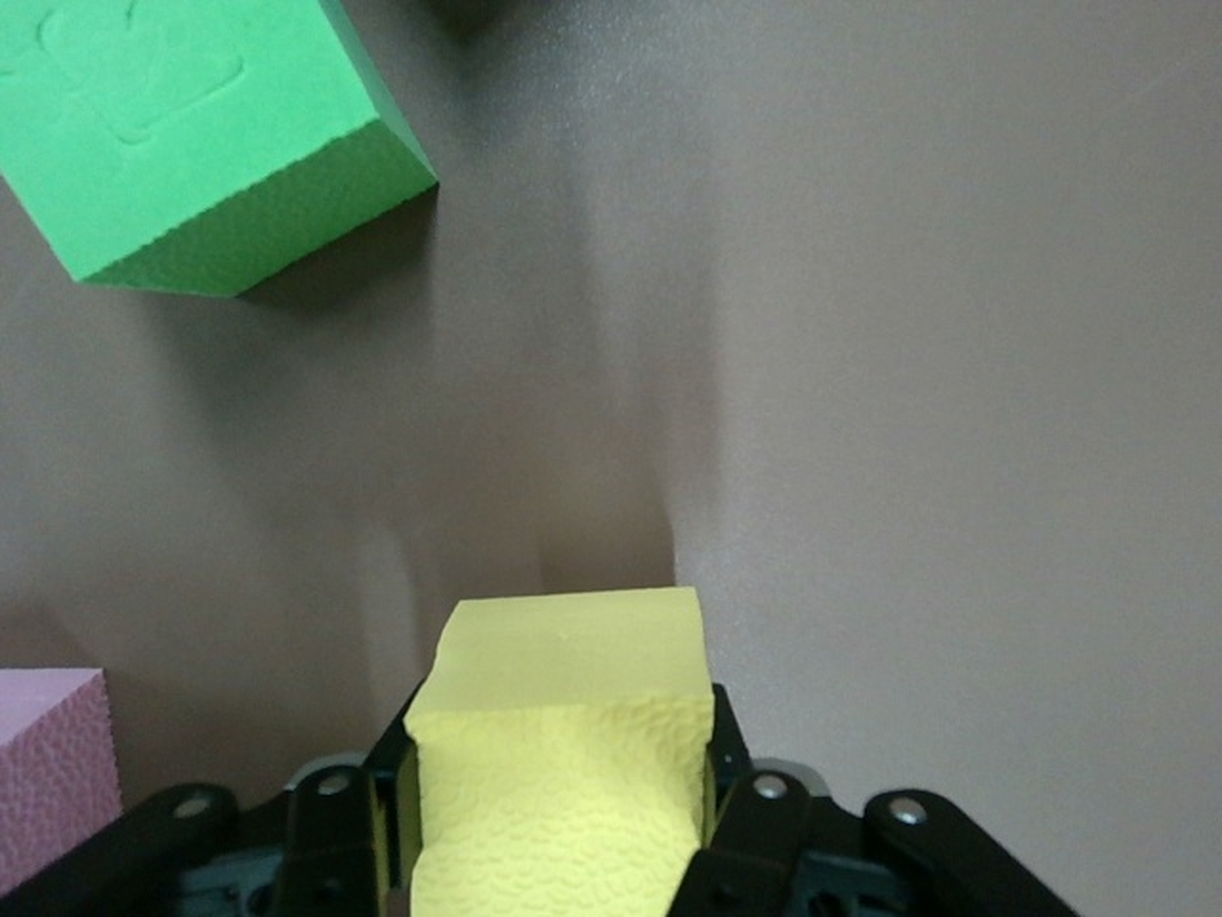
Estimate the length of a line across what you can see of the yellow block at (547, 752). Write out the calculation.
Real span ≈ 4.9 cm
Opposite edges: (417, 752), (705, 752)
Span in pixels = 705 − 417 = 288 px
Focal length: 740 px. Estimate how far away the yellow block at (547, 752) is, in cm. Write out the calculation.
Depth = focal length × real span ÷ span in pixels = 740 × 4.9 ÷ 288 = 12.6 cm
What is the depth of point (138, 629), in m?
0.20
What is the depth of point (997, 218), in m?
0.19
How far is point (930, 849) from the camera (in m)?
0.09
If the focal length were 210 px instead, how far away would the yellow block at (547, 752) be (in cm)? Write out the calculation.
Depth = focal length × real span ÷ span in pixels = 210 × 4.9 ÷ 288 = 3.6 cm
